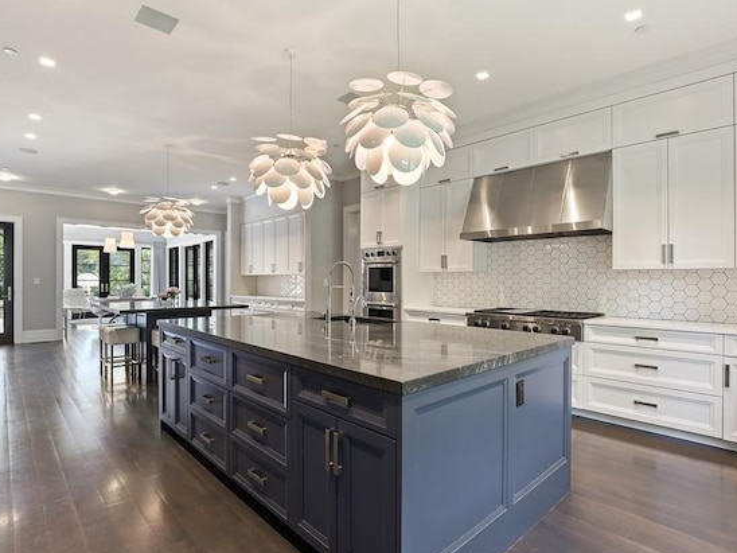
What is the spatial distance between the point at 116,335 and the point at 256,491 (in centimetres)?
390

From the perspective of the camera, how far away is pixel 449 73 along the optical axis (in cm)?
348

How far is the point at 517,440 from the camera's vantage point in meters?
1.93

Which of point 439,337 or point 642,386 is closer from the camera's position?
point 439,337

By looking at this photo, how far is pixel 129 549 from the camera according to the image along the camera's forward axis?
6.41 feet

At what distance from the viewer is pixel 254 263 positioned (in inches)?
343

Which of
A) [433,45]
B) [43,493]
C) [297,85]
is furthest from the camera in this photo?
[297,85]

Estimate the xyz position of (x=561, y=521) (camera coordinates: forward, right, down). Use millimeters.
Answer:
(2099, 967, 1224)

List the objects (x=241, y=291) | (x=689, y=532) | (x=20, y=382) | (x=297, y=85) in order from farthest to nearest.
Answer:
(x=241, y=291) > (x=20, y=382) > (x=297, y=85) > (x=689, y=532)

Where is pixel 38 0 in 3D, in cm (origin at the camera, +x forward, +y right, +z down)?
(266, -199, -167)

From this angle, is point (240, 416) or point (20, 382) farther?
point (20, 382)

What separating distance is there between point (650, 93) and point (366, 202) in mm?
3351

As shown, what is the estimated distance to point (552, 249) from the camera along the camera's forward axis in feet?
14.2

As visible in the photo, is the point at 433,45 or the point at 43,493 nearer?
the point at 43,493

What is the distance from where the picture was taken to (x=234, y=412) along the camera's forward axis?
2.40m

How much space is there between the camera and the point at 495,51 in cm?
314

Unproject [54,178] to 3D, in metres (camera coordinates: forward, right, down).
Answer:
(7.39, -5.25, -1.65)

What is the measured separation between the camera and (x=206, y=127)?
4.82m

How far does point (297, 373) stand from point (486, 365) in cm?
81

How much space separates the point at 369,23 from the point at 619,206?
2.53 metres

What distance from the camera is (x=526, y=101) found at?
4.00 metres

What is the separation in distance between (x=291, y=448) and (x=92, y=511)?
3.98 feet

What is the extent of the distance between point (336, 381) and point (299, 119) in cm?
359
